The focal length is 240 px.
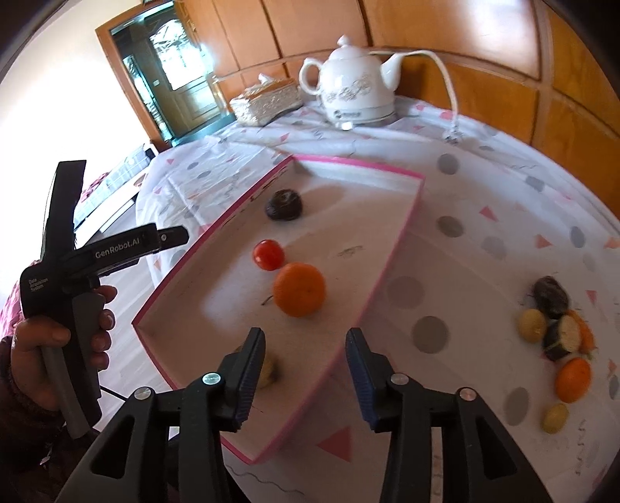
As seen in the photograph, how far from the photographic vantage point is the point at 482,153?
268mm

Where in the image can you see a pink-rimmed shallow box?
(399, 229)

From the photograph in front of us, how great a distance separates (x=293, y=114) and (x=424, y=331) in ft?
1.935

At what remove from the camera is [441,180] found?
24.7cm

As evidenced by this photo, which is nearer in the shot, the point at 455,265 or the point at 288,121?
the point at 455,265

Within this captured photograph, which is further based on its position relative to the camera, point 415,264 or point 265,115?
point 265,115

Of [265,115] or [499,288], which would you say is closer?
[499,288]

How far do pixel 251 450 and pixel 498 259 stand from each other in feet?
0.873

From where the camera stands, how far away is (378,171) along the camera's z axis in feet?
0.806

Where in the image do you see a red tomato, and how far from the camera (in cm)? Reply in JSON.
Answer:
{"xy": [267, 254], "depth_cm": 20.8}

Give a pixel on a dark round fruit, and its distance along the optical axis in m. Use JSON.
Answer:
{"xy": [283, 204], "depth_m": 0.242}

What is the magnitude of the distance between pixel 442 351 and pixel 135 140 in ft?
9.195

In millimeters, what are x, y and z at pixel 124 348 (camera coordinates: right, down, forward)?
(-868, 377, 862)

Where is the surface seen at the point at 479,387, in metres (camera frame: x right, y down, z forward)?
(0.125, 0.084, 0.121)

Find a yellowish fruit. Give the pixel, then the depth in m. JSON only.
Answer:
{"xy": [269, 369], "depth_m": 0.157}

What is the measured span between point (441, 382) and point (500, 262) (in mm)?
130

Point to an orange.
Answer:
(573, 379)

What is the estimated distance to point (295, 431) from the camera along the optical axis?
13.7 cm

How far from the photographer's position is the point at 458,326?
15.3 cm

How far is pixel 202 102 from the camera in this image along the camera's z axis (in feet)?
9.935

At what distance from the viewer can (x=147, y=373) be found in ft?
2.529

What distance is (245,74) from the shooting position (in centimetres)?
76.5
